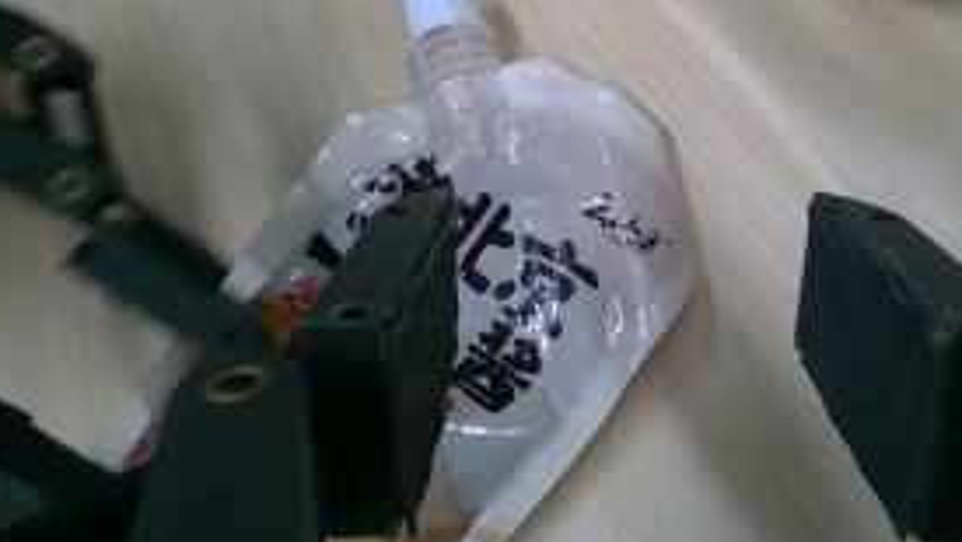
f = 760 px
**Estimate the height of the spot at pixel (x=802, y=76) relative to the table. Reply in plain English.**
It's 0.0 centimetres up.

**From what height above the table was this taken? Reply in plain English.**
It's 14.8 centimetres up.

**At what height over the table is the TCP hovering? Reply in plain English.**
I'd estimate 4.4 centimetres.

